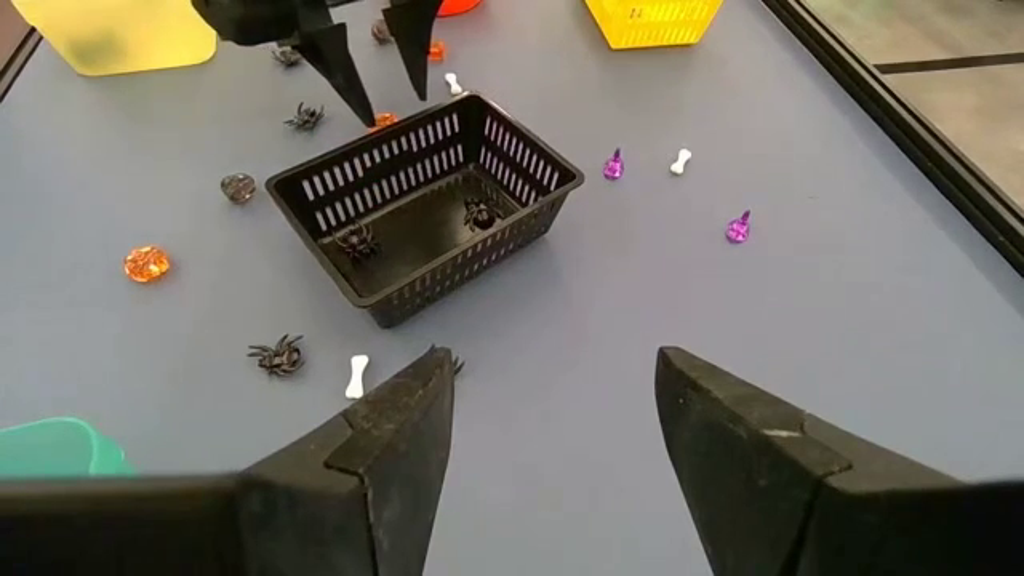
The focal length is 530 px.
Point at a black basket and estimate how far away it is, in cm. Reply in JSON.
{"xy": [392, 184], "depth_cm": 34.9}
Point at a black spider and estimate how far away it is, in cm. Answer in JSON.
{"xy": [357, 240], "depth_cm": 33.8}
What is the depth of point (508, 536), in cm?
24.4
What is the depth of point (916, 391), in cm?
29.6
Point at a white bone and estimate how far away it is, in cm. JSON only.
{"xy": [360, 360], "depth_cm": 29.0}
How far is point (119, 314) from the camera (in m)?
0.305
